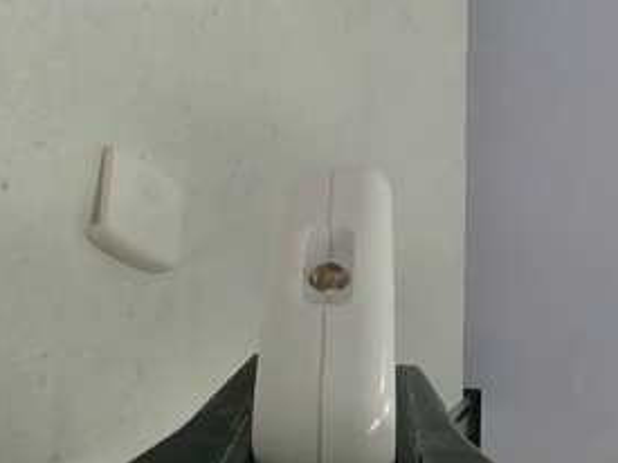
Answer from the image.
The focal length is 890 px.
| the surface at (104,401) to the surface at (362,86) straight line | 298 millimetres. |
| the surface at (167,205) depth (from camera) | 338 millimetres. |
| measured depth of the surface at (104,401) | 310 millimetres. |
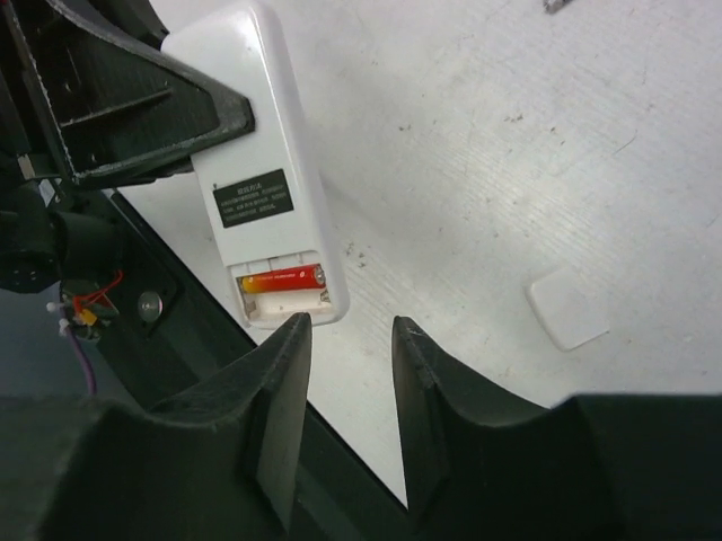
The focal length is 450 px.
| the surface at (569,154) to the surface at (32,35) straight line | 296 millimetres. |
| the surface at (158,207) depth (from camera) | 430 millimetres. |
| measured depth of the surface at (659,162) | 274 millimetres. |
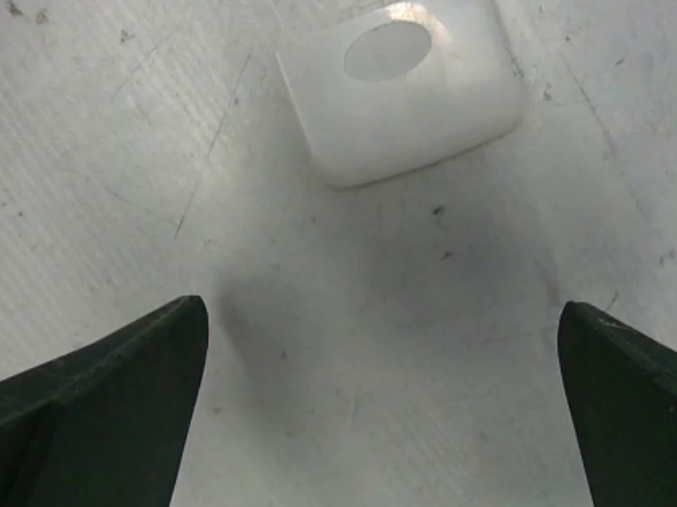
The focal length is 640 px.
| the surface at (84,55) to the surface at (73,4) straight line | 11 millimetres. |
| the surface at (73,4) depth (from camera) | 146 millimetres. |
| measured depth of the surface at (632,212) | 146 millimetres. |
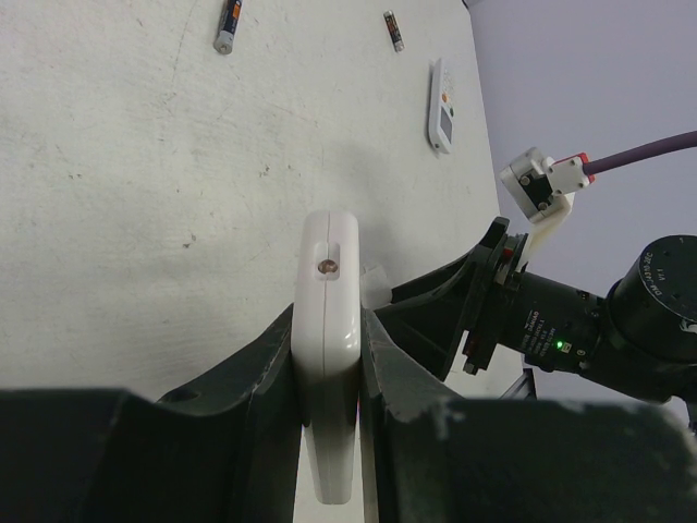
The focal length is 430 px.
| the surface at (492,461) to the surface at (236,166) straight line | 249 millimetres. |
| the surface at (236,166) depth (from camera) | 258 millimetres. |
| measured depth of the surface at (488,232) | 336 millimetres. |
